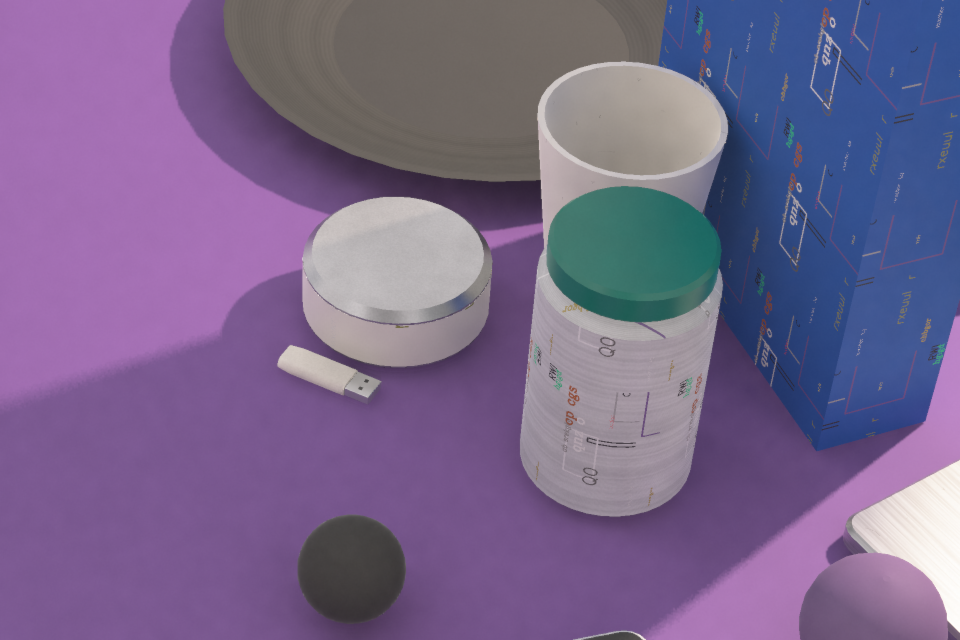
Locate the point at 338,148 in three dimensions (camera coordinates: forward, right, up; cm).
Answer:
(108.3, -7.0, 8.5)

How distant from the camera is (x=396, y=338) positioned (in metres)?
0.95

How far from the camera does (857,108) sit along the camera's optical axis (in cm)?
84.8

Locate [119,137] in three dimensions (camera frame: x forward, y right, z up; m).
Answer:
(1.080, -0.178, 0.090)

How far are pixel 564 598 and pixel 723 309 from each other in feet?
0.61

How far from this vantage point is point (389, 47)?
1.14m

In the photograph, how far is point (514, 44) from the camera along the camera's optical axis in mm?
1149

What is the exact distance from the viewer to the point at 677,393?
0.87 metres

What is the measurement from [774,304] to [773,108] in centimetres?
9.1

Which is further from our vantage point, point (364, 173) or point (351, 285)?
point (364, 173)

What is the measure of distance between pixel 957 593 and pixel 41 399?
395 mm

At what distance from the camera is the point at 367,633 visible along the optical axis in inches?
33.95

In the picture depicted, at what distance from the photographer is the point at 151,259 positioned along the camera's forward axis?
1.02 m

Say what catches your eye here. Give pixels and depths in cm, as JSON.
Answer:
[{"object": "USB stick", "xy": [329, 374], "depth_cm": 95.6}, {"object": "jar", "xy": [620, 350], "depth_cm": 84.2}]

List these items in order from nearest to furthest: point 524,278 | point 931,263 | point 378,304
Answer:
point 931,263 < point 378,304 < point 524,278

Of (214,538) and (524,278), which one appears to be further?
(524,278)

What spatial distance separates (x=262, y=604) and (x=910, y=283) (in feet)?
0.96

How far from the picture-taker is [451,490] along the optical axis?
0.92m
